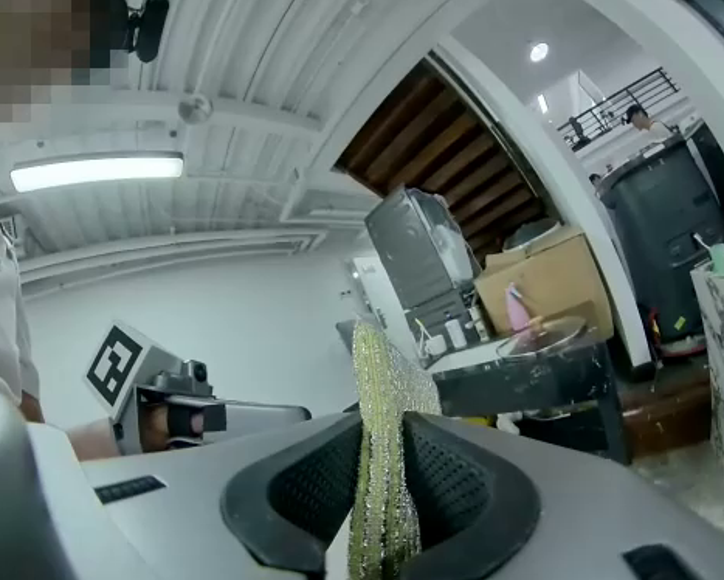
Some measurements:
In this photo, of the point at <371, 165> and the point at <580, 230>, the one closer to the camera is the point at <580, 230>.
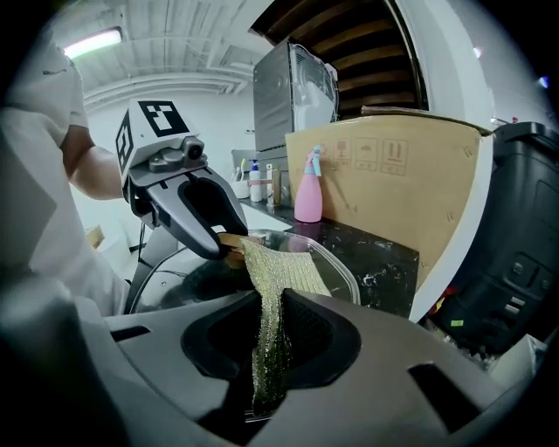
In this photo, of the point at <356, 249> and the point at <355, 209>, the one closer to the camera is the point at <356, 249>.
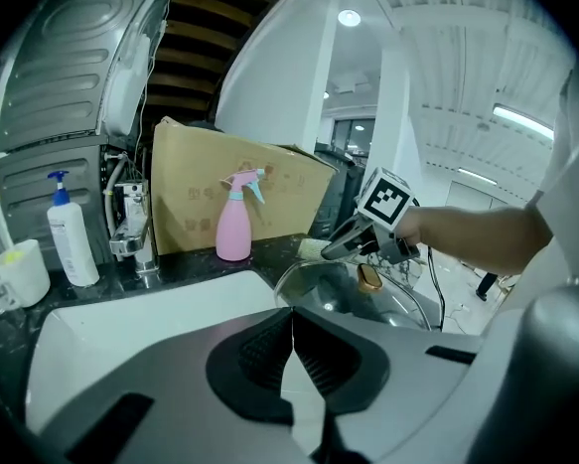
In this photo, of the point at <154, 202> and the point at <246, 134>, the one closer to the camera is the point at <154, 202>.
